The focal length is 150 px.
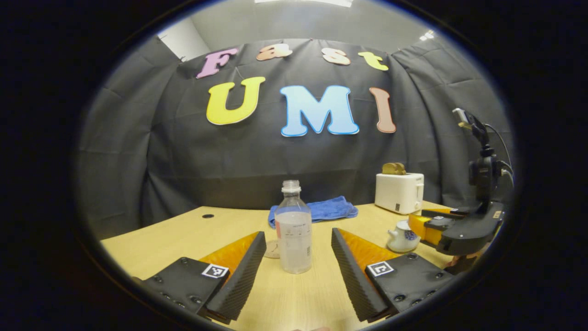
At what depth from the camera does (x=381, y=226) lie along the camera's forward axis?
15.15 inches

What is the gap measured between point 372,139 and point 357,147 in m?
0.11

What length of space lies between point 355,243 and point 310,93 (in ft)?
2.39

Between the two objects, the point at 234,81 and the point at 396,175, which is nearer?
the point at 396,175

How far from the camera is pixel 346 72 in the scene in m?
0.64

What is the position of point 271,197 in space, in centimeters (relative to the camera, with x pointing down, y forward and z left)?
(15.1, 65.8, 10.7)

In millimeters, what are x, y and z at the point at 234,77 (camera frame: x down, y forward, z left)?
(-600, 644, 346)

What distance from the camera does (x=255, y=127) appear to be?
0.64m

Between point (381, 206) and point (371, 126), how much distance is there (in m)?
0.45

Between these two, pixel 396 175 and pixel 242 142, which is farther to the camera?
pixel 242 142

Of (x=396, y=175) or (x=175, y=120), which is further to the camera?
(x=175, y=120)

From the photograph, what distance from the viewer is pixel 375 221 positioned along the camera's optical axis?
0.43 meters

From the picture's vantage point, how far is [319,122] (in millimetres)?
632

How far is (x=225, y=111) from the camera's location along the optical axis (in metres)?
0.64

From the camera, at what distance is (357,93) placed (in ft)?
2.11

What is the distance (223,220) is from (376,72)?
50.72 inches

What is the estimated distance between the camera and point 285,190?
9.05 inches
